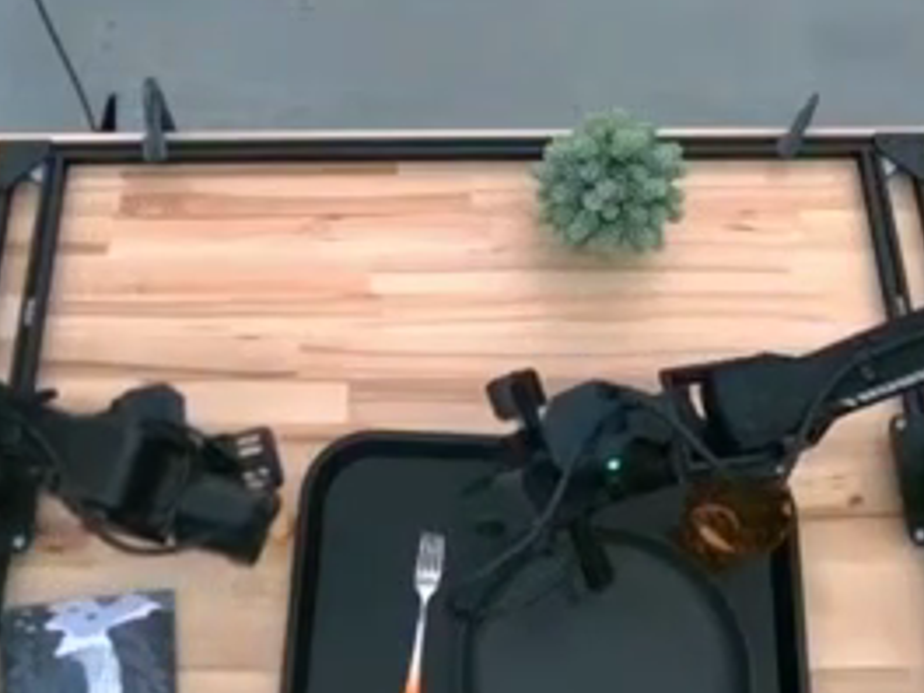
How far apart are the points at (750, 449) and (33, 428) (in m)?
0.483
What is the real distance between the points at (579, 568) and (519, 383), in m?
0.146
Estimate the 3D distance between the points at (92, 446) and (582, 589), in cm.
37.1
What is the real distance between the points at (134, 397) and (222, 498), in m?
0.164
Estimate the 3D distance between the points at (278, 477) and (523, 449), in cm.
22.9
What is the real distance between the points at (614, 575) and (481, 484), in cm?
12.5
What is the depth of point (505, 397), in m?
0.848
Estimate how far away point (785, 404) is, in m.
0.742
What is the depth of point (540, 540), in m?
0.789
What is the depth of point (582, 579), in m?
0.836
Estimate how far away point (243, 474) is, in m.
0.953
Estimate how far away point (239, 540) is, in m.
0.839
